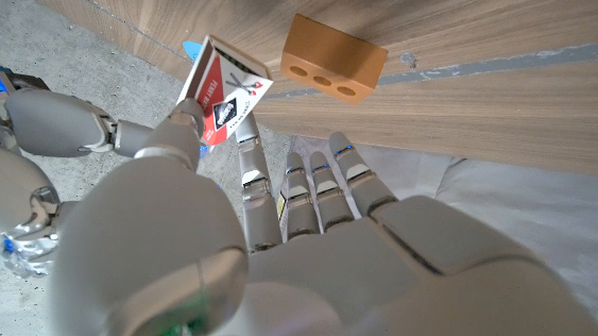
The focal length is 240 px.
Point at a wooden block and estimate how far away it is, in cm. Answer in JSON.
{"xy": [335, 59], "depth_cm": 23.7}
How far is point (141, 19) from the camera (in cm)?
40.2
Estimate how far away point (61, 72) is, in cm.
59.9
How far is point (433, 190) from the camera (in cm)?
44.8
